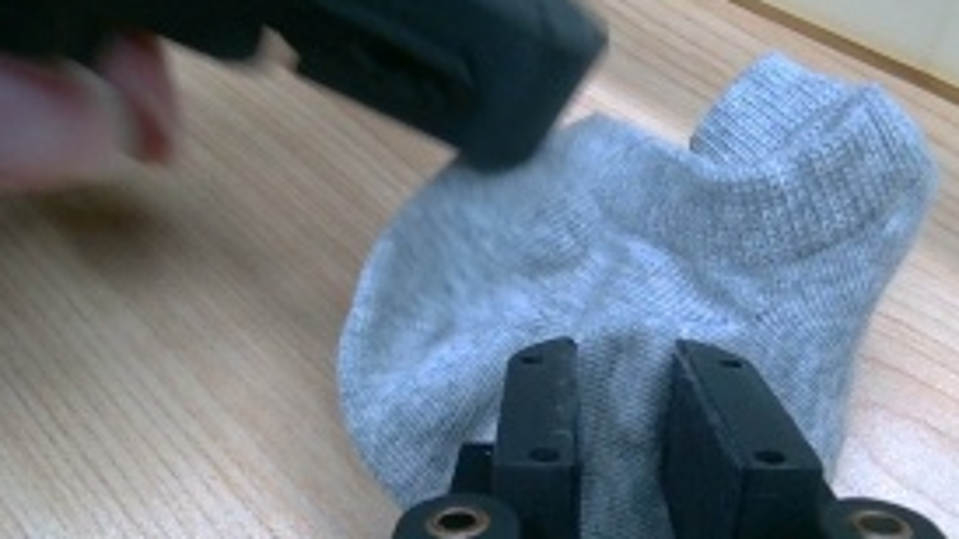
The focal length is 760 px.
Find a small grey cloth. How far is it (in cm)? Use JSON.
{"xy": [638, 243], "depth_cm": 9.6}
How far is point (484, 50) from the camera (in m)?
0.10
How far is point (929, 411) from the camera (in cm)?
12.5
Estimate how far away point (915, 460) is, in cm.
12.0
